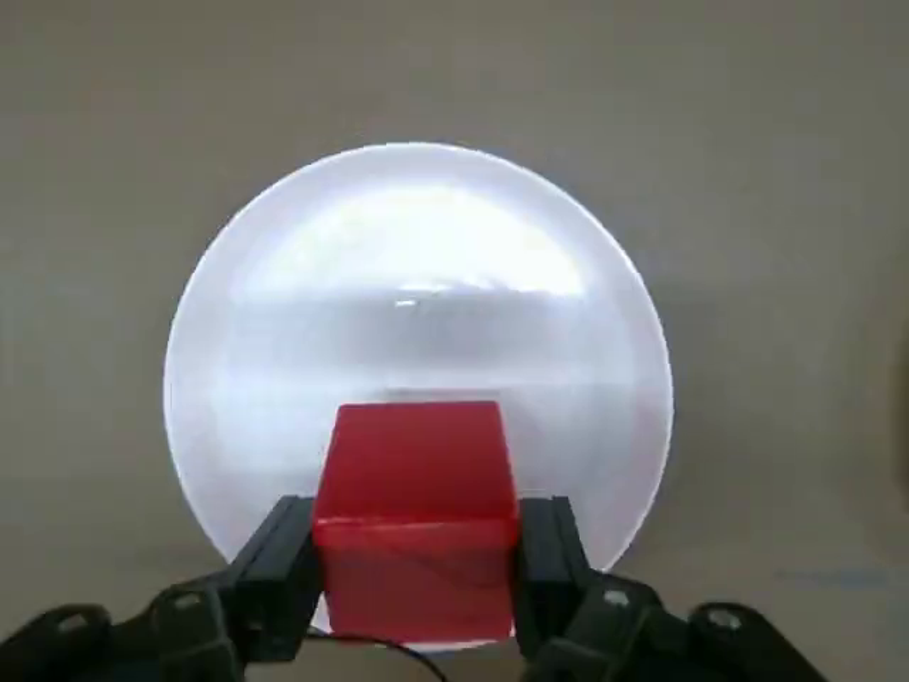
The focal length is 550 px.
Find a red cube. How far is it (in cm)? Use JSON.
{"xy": [415, 524], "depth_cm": 12.2}
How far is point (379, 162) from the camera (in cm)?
19.4
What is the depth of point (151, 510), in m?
0.23
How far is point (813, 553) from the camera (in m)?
0.21
